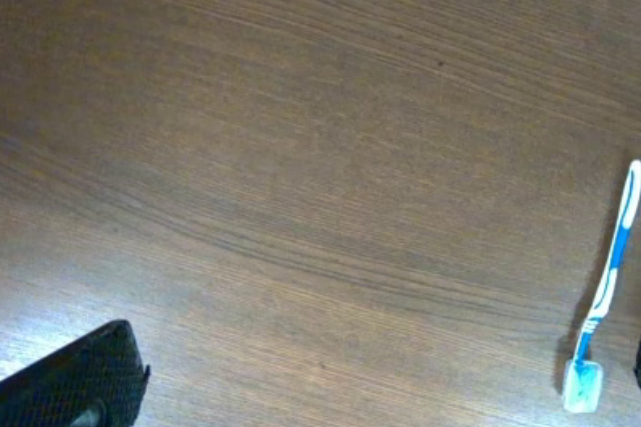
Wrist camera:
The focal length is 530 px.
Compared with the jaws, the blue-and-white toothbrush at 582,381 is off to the right.
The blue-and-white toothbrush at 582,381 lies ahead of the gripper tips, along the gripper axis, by 8.1 inches.
